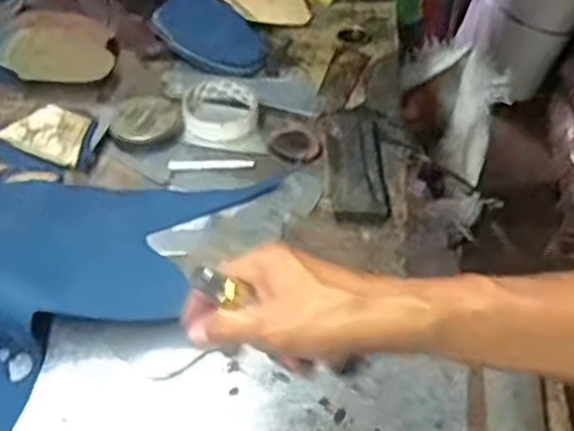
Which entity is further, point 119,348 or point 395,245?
point 395,245

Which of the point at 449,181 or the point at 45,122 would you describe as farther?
the point at 449,181

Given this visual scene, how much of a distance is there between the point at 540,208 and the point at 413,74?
94.5cm

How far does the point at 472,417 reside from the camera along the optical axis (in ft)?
1.848

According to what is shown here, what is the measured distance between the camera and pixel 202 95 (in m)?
0.866

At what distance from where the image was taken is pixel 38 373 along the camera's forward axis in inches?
23.49

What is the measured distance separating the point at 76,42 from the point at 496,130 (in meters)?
1.454

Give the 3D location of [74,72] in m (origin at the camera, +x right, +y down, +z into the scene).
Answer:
(-0.252, -0.170, 0.879)

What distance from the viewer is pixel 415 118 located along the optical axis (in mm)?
1280

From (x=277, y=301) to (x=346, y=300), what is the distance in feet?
0.140

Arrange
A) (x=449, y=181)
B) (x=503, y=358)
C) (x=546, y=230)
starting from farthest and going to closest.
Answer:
(x=546, y=230), (x=449, y=181), (x=503, y=358)

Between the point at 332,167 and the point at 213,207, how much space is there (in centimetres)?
13.0

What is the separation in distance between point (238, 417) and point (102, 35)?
57.5cm

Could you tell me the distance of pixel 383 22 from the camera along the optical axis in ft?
3.373

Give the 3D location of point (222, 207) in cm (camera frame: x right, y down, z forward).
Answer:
(-6.5, -0.8, 75.3)

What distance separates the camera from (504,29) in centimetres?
211.4

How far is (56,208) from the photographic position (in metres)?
0.737

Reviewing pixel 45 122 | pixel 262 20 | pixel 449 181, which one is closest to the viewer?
pixel 45 122

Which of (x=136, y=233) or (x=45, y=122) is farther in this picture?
(x=45, y=122)

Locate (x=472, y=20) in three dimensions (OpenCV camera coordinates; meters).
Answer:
(0.553, -0.582, 2.251)

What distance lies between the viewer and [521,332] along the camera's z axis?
41.8 centimetres

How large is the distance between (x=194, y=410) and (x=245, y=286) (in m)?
0.154

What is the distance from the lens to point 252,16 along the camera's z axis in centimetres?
100.0
